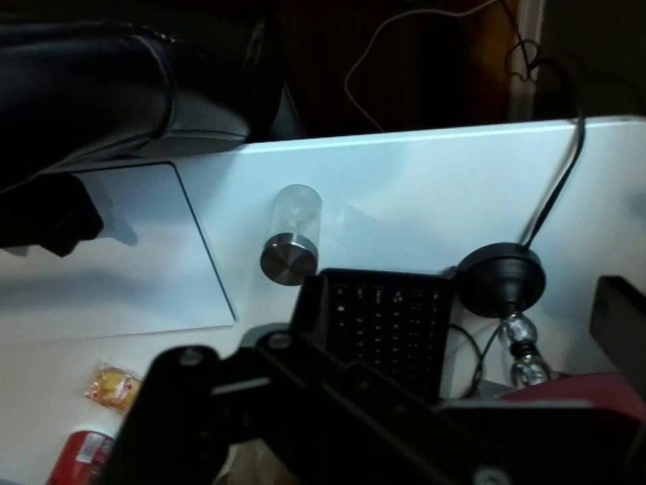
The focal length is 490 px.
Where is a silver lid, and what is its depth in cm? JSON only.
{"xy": [291, 256], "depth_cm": 37.6}
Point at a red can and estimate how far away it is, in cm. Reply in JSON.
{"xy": [84, 453], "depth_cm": 59.3}
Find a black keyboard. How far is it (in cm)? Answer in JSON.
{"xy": [386, 307], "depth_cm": 50.1}
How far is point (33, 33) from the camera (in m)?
0.209
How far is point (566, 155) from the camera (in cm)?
41.0
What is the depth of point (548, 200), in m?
0.428
